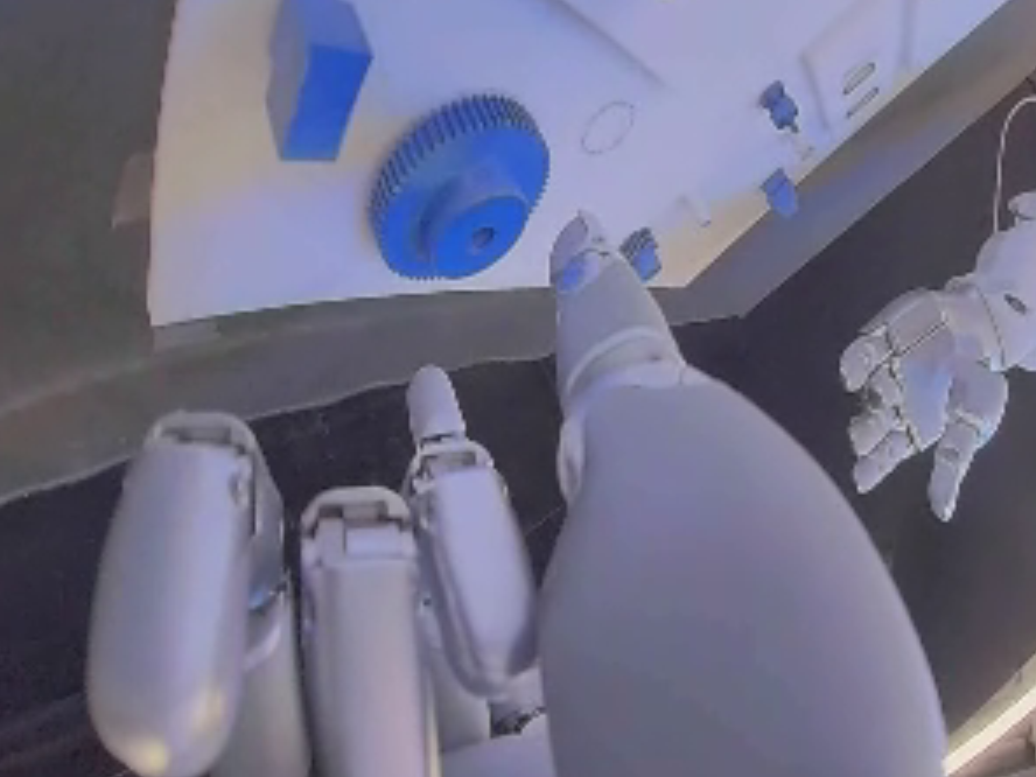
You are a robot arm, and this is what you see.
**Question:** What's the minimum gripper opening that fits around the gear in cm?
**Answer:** 6 centimetres

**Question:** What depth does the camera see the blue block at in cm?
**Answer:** 6 centimetres

